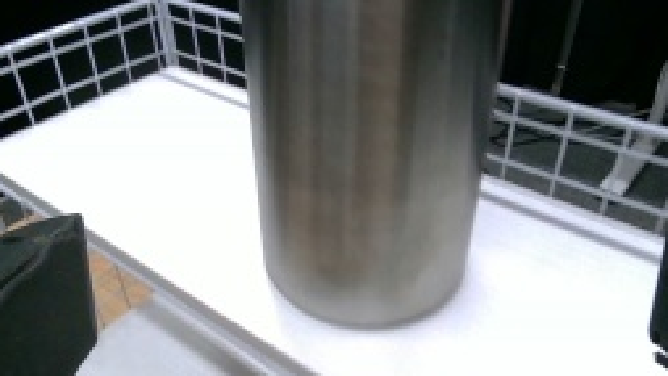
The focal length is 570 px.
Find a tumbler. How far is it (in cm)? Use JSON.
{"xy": [361, 95], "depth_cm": 16.9}
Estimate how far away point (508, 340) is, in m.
0.217
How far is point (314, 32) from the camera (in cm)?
16.3
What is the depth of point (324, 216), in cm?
19.6
